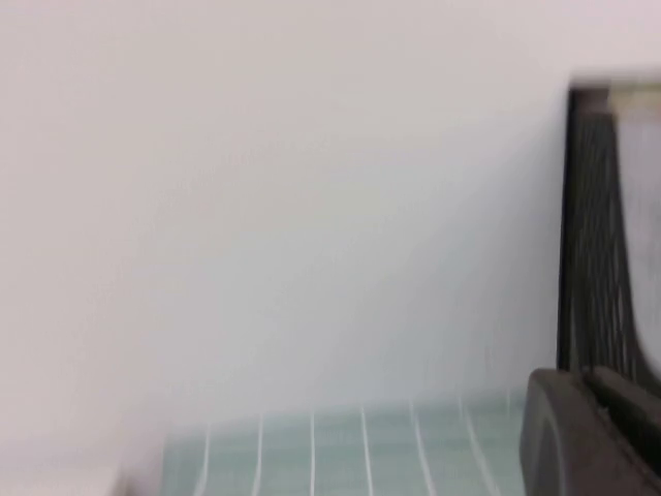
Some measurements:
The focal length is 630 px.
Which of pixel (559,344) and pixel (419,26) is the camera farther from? pixel (559,344)
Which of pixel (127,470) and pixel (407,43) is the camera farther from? pixel (127,470)
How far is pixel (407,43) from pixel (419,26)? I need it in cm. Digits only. 1.7
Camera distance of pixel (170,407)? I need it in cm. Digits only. 60.6
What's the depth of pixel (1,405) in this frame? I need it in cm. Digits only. 58.8
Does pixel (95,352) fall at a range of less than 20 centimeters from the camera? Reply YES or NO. NO
